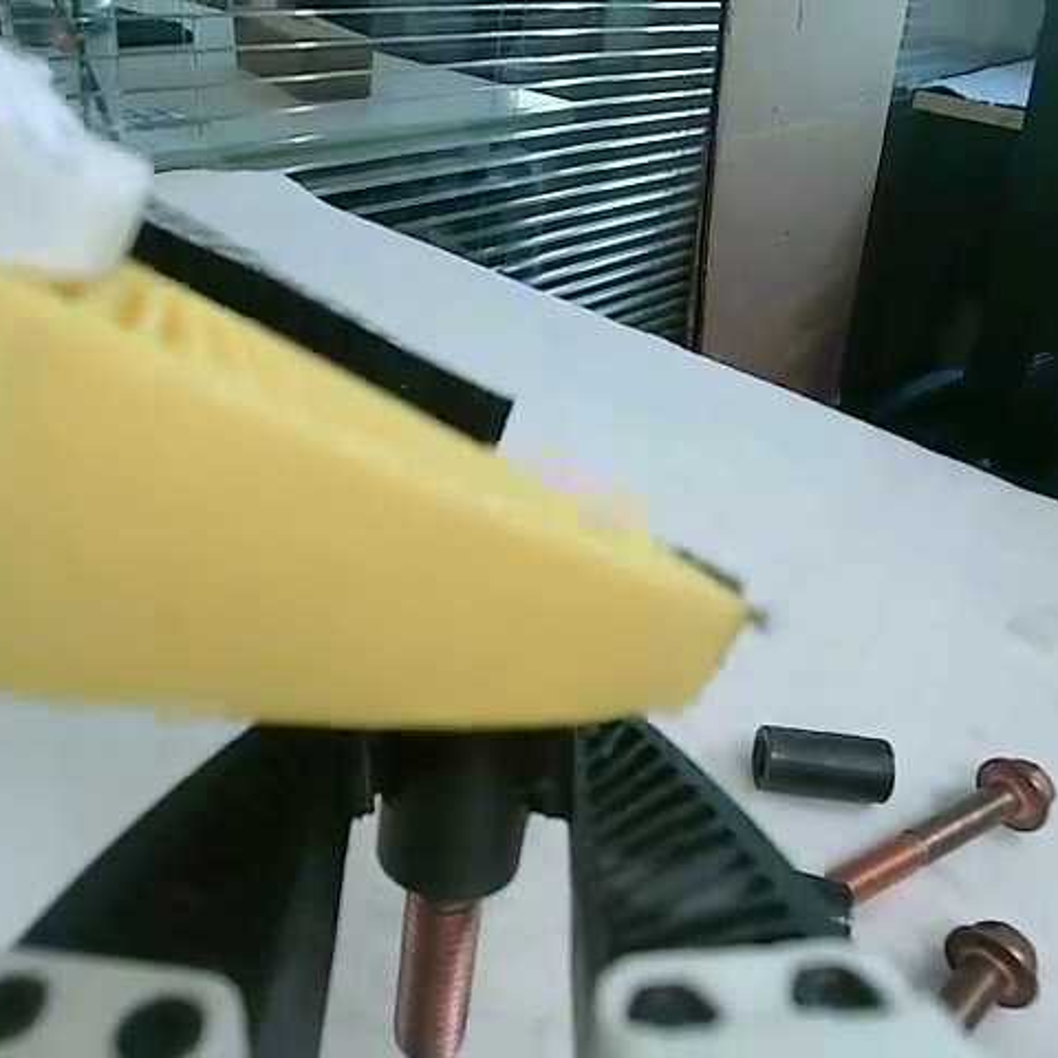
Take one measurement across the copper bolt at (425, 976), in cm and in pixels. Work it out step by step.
True size ≈ 1.0 cm
Endpoints: (400, 974), (472, 981)
Apparent size = √((472 − 400)² + (981 − 974)²) = 72 px
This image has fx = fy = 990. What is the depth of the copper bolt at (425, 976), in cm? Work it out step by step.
Distance = focal length × true size ÷ apparent size = 990 × 1.0 ÷ 72 = 13.8 cm
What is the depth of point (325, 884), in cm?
9.9
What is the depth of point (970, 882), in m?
0.256
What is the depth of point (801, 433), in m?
0.468
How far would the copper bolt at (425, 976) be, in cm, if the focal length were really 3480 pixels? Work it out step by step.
Distance = focal length × true size ÷ apparent size = 3480 × 1.0 ÷ 72 = 48.3 cm
